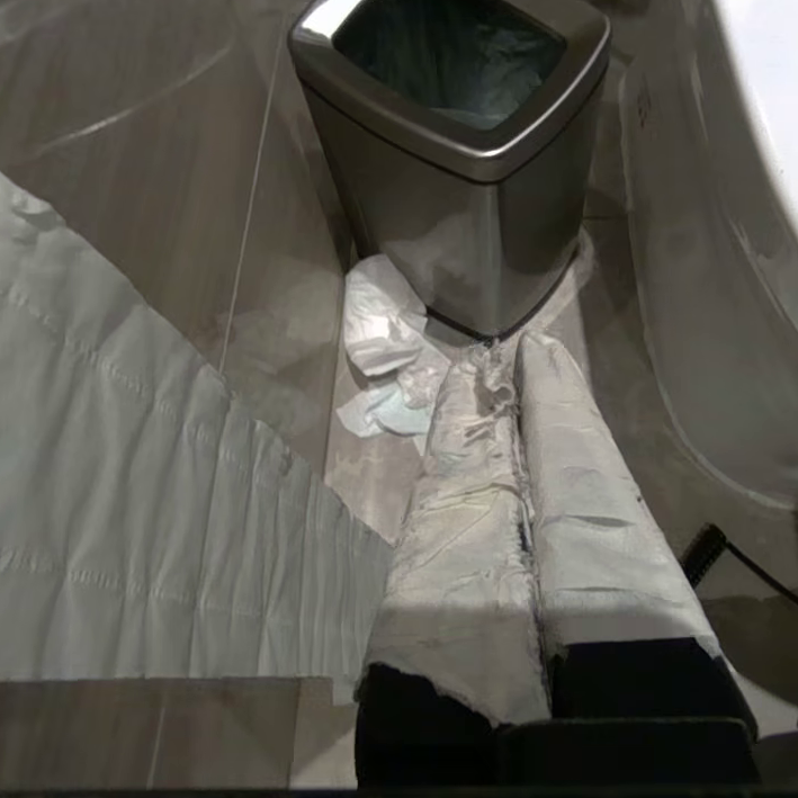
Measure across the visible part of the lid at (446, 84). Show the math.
Physical size: about 22.5 cm
Endpoints: (305, 84), (597, 84)
Size in the image = 597 - 305 = 292 px
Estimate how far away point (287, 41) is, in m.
0.58
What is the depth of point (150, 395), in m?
0.21
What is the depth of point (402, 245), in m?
0.72
